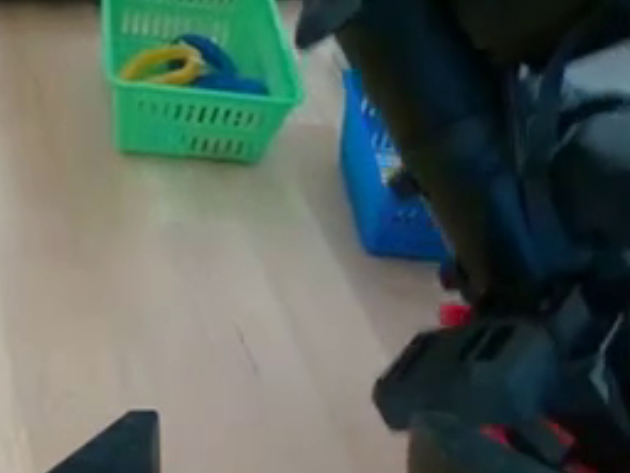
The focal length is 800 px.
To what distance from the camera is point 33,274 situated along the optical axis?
392 millimetres

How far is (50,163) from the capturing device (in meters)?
0.45

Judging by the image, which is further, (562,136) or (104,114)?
(104,114)

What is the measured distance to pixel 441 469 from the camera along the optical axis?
95mm

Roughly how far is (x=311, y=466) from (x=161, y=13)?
0.35 metres

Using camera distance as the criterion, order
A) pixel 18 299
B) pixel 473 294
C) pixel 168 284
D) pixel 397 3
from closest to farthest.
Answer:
pixel 397 3
pixel 473 294
pixel 18 299
pixel 168 284

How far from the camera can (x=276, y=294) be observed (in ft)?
1.41

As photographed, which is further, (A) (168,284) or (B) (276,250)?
(B) (276,250)

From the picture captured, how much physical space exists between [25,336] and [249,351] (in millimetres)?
109

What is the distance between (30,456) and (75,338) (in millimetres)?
67

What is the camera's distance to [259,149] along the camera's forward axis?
492mm

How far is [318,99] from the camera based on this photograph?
579mm

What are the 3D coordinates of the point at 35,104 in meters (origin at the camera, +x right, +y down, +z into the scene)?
(-0.174, -0.082, 0.488)

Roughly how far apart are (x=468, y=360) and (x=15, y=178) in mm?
288

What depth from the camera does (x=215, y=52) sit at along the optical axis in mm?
553

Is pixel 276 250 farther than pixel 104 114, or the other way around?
pixel 104 114

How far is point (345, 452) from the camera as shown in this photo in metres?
0.37

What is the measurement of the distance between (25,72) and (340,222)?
225 millimetres

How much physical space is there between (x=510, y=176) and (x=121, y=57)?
0.34m

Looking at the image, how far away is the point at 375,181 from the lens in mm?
449

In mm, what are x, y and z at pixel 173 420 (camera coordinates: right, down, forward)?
(-65, 83, 354)

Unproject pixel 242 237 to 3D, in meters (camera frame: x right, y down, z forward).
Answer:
(-0.042, 0.001, 0.455)

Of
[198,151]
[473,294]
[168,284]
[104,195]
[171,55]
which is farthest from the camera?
[171,55]
